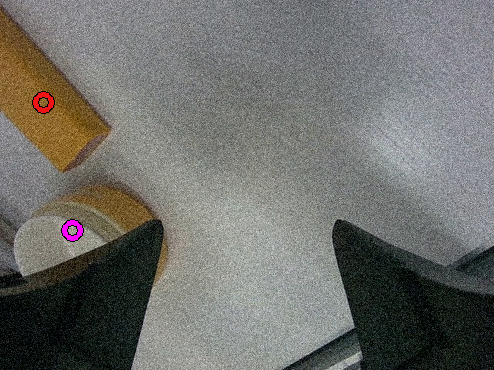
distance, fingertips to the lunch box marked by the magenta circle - 17.5 centimetres
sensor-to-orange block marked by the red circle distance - 21.7 centimetres
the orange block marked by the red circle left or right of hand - left
